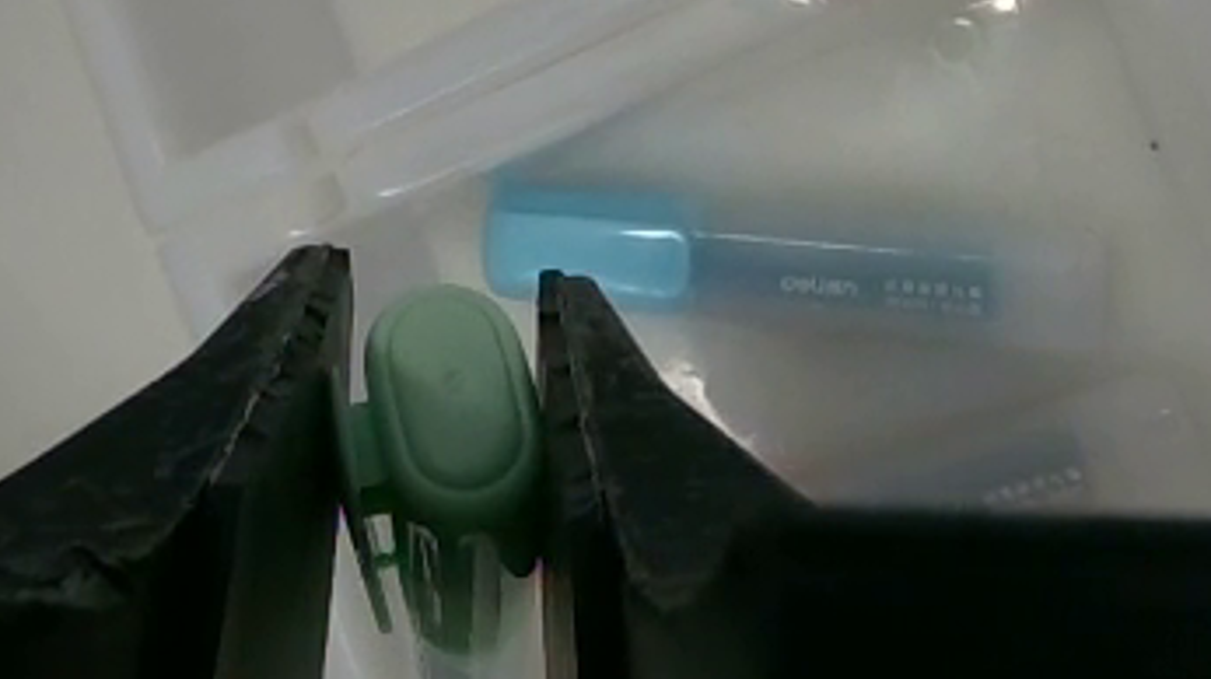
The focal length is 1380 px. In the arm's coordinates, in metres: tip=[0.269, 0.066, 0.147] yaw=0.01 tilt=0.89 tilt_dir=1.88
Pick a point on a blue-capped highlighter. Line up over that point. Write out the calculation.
Blue-capped highlighter: pixel (995, 288)
Spot straight below the gripper: (702, 200)
Error right in the picture: about 0.056 m
Error up in the picture: about -0.014 m
Picture right, in the arm's axes = (cos(yaw), sin(yaw)) = (cos(0.01), sin(0.01)) = (1.000, 0.010)
Picture up, in the arm's axes = (-sin(yaw), cos(yaw)) = (-0.010, 1.000)
Move = error right * picture right + error up * picture up = 0.056 * (1.000, 0.010) + (-0.014) * (-0.010, 1.000) = (0.056, -0.013) m
Target = tip + move = (0.269, 0.066) + (0.056, -0.013) = (0.325, 0.053) m
Length of the move = sqrt(0.056^2 + (-0.013)^2) = 0.057 m
Lined up already (within 0.02 m)? 0.057 >= 0.02, so no
